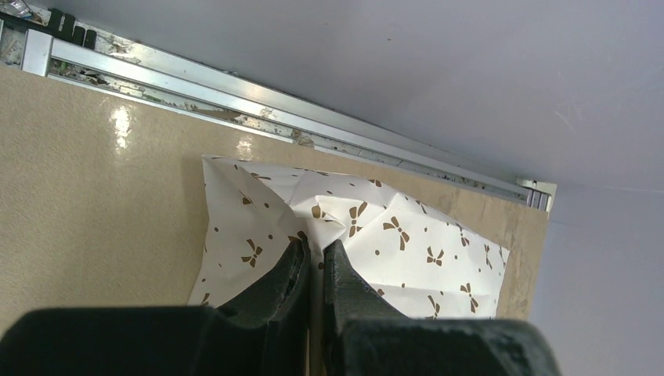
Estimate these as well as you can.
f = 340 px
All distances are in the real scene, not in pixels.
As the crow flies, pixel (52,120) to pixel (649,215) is 65.9 cm.
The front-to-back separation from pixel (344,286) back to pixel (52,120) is 7.4 cm.
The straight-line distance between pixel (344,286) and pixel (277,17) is 14.3 cm.
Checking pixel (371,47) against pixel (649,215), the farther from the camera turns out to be pixel (649,215).
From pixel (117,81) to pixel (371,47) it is 15.1 cm.
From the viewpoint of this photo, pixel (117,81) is 19.9 cm away.
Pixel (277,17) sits 17.1 cm from the camera.
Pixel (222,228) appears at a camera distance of 18.6 cm.
